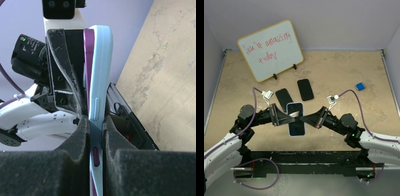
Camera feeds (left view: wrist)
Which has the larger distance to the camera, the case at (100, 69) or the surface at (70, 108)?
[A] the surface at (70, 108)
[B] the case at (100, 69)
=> [A]
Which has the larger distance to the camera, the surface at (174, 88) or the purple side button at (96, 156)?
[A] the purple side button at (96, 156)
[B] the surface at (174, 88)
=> [B]
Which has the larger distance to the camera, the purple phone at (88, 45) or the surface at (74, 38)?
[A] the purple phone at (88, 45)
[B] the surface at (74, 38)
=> [B]
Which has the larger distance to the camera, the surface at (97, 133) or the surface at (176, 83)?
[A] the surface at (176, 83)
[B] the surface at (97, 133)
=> [A]
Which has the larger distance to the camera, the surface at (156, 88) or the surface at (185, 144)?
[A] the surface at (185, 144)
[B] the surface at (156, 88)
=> [B]
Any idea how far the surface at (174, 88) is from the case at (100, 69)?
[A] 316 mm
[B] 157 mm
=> [A]
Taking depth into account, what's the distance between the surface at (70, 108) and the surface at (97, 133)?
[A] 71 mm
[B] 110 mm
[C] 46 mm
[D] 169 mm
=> [B]
